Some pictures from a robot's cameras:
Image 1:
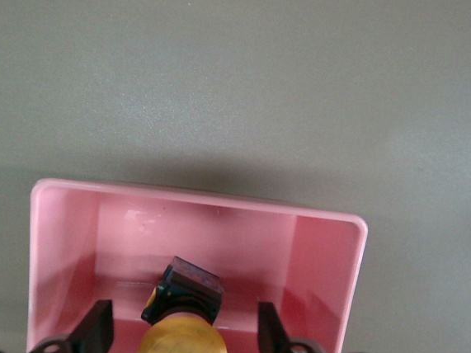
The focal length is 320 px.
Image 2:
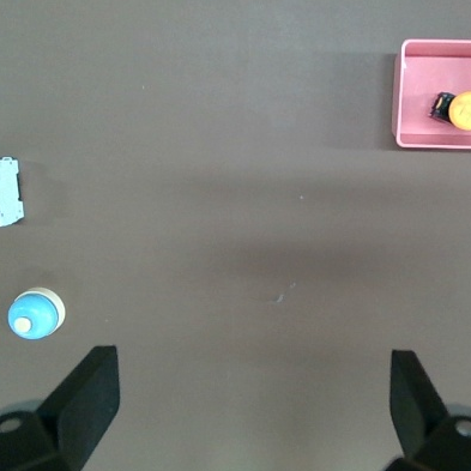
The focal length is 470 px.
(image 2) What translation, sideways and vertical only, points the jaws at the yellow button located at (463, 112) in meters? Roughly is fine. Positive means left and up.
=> [-0.19, 0.10]
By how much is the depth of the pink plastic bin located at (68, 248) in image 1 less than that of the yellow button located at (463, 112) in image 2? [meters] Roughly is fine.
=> 0.30
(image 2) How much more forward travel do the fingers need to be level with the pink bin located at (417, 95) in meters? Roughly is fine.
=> 0.40
